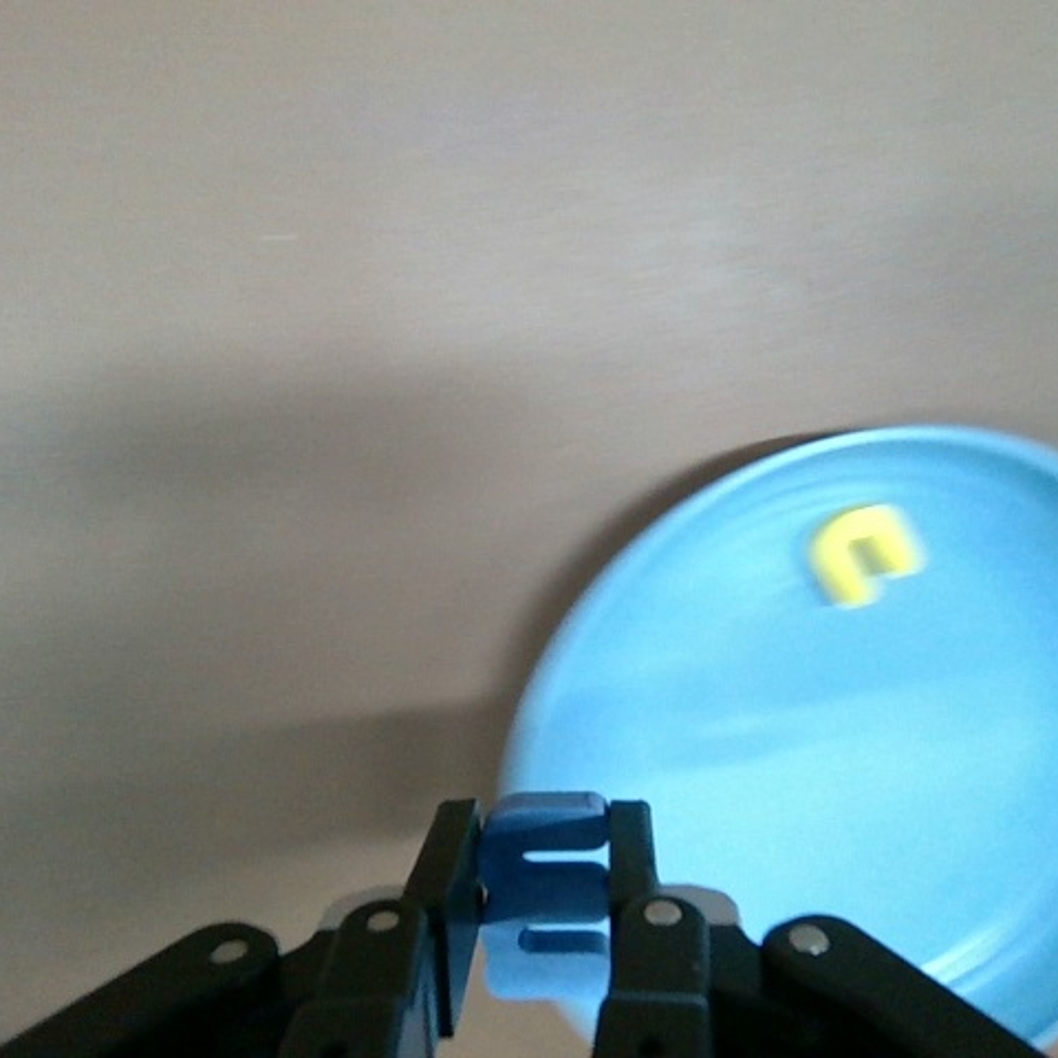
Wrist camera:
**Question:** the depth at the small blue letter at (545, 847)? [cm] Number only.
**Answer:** 14.3

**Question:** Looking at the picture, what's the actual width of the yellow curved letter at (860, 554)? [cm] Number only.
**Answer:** 2.7

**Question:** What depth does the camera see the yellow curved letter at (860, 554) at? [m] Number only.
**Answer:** 0.229

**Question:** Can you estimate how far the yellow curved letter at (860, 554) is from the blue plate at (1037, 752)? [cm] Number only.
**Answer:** 8.7

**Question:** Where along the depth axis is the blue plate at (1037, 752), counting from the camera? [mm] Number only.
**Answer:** 251

